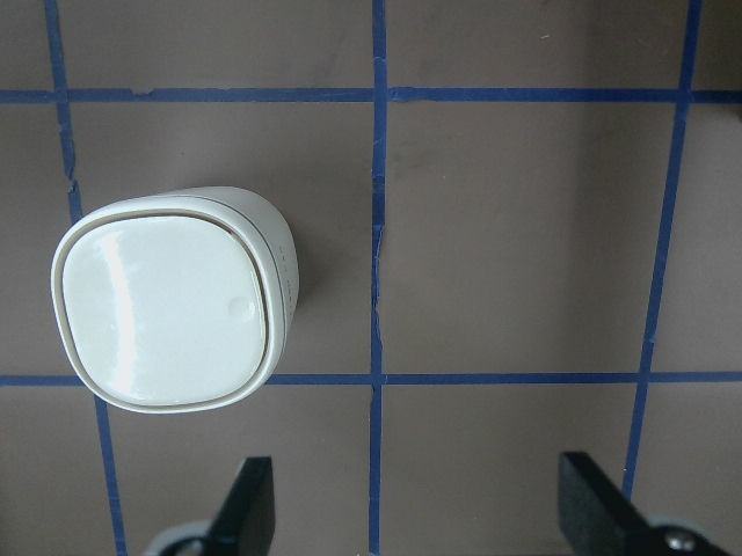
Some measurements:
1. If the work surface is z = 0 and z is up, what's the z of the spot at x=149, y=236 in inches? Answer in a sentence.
Measured up from the work surface, the spot at x=149, y=236 is at 5.4 inches.
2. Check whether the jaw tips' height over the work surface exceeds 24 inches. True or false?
False.
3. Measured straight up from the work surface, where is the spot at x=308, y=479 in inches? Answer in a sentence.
Relative to the work surface, the height of the spot at x=308, y=479 is 0.0 inches.
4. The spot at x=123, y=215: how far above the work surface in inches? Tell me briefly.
The spot at x=123, y=215 is 5.4 inches above the work surface.
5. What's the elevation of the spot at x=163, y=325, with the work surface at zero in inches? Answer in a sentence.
Relative to the work surface, the height of the spot at x=163, y=325 is 5.4 inches.
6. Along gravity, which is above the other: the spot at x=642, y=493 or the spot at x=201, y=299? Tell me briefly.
The one that's higher is the spot at x=201, y=299.
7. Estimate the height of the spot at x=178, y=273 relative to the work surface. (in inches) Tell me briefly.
The spot at x=178, y=273 is 5.4 inches above the work surface.
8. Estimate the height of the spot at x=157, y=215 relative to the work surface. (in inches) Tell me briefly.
The spot at x=157, y=215 is 5.4 inches above the work surface.
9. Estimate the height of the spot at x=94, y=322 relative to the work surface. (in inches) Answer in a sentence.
Relative to the work surface, the height of the spot at x=94, y=322 is 5.4 inches.
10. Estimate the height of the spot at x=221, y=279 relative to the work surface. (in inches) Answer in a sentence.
Measured up from the work surface, the spot at x=221, y=279 is at 5.4 inches.
